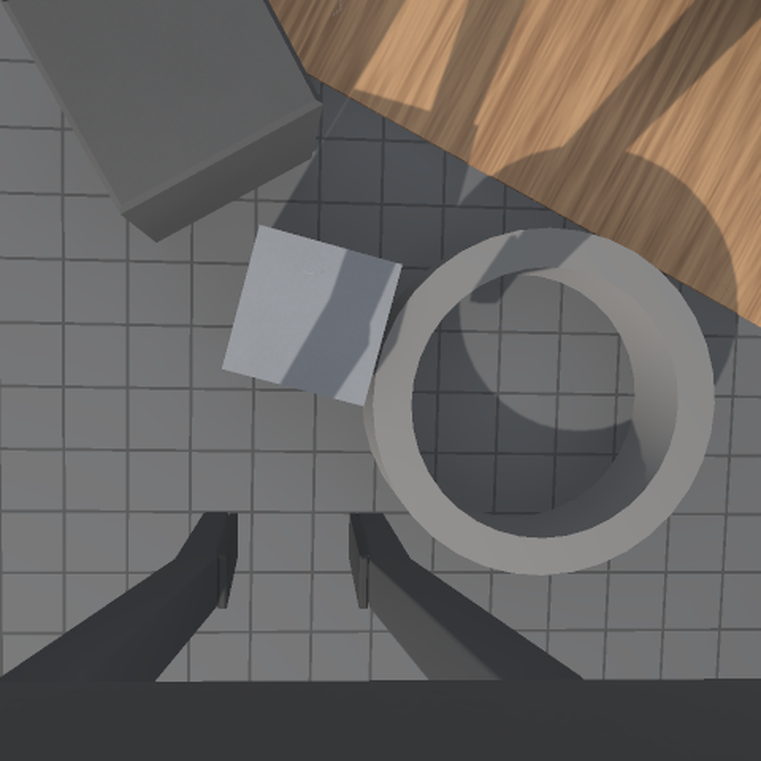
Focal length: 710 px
In the gripper frame, how far must I translate up or down so I'm aligned with the block located at (175, 99)? [mm] Answer in a sentence.
Answer: In the wrist camera image, the vertical offset of the block located at (175, 99) from the gripper's pointing line is 99 mm up.
From the tips of the fingers, how far forward along the approach axis is the roll of tape located at (652, 432)? [mm] Answer in a sentence.
Answer: To be level with the roll of tape located at (652, 432), the gripper must still advance 43 mm.
Forward distance along the gripper's axis, fingertips to the cube located at (311, 316)? [mm] Answer in a sentence.
Answer: Moving straight along its axis, the tool tip reaches the level of the cube located at (311, 316) after 18 mm.
Would you need to slide right to line up with the block located at (175, 99)? Return a boolean.
Answer: false
What is the projected distance from the fingertips to the point at (151, 384) along the approach direction? [mm] Answer in a sentence.
Answer: Only counting the approach direction, the point at (151, 384) is forward of the fingertip plane by 53 mm.
how to center the jaws on the cube located at (311, 316)? left or right, up or down, how much
[mm] Answer in a sentence.
Answer: Pointing the fingers straight at the cube located at (311, 316) calls for a shift of 5 mm to the right and 51 mm up.
